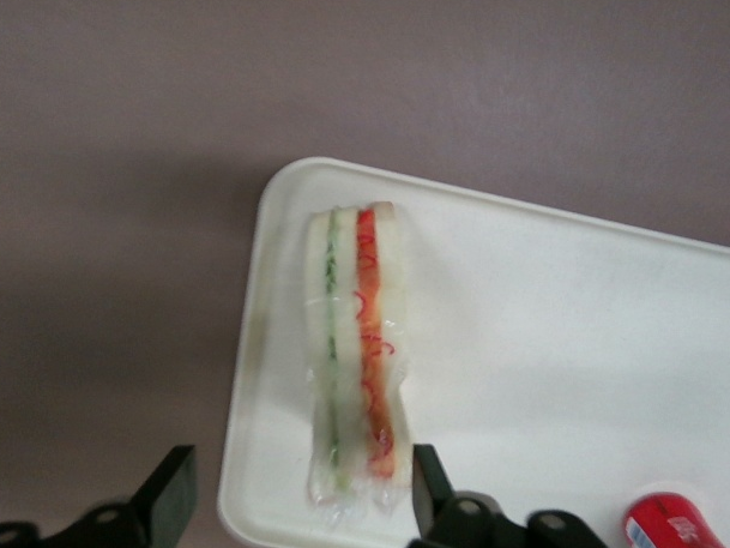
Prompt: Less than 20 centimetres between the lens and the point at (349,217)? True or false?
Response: false

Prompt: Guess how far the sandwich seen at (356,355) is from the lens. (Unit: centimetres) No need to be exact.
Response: That's 22 centimetres.

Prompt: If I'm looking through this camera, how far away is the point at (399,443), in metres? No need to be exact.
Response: About 0.20 metres from the camera.

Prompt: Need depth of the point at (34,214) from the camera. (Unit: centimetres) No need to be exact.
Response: The point at (34,214) sits about 28 centimetres away.

